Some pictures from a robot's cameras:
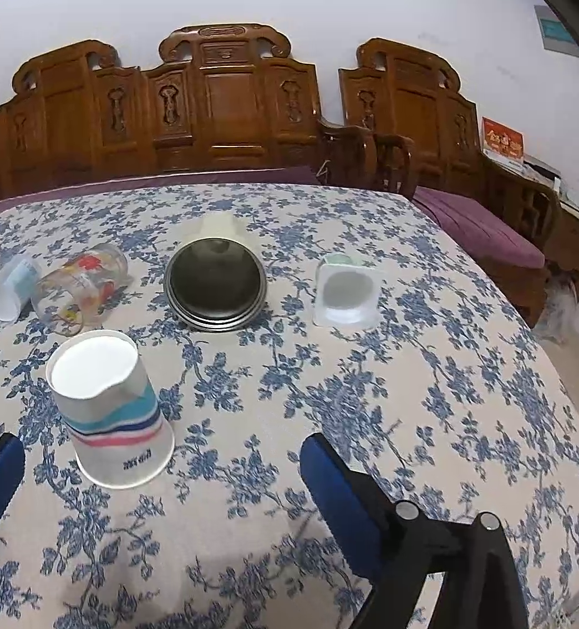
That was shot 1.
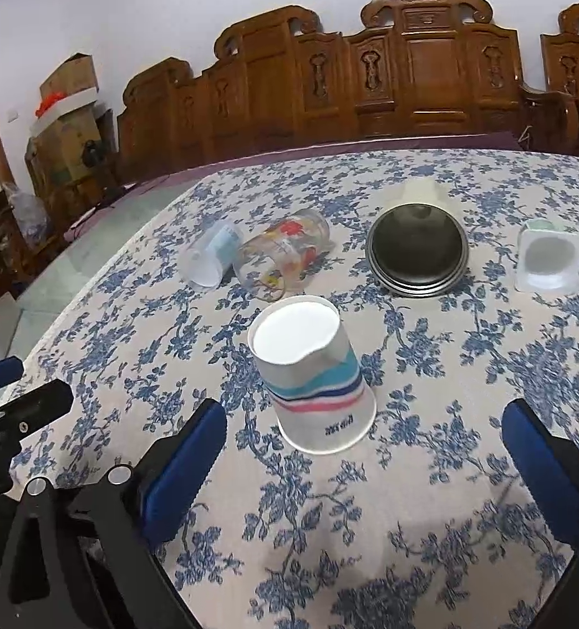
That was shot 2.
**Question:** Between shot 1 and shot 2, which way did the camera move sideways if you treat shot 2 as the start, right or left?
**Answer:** right

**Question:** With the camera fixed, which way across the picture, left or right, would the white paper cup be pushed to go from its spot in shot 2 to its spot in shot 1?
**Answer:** left

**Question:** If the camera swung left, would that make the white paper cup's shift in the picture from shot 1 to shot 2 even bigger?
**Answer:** yes

